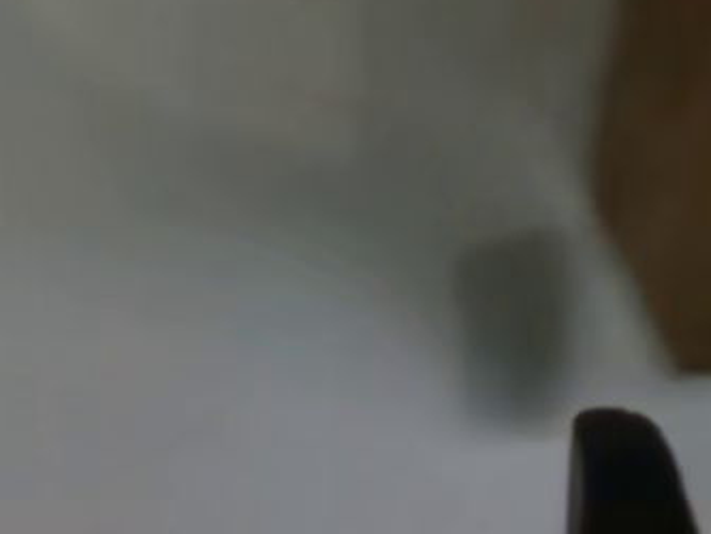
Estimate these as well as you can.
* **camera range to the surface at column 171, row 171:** 5 inches.
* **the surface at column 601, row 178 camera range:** 5 inches.
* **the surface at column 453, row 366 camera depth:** 5 inches.
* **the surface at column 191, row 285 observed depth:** 5 inches.
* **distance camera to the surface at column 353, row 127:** 5 inches.
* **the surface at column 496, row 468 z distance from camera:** 6 inches.
